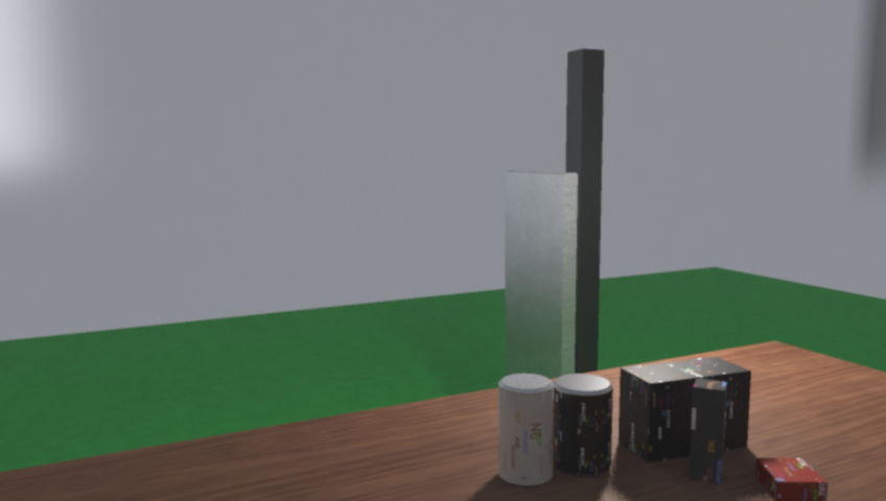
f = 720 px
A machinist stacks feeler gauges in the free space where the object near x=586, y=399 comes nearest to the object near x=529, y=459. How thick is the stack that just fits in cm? 1.0
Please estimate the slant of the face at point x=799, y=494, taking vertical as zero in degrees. 0
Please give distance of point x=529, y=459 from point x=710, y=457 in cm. 21.8
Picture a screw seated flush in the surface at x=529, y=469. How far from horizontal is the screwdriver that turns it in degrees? 0
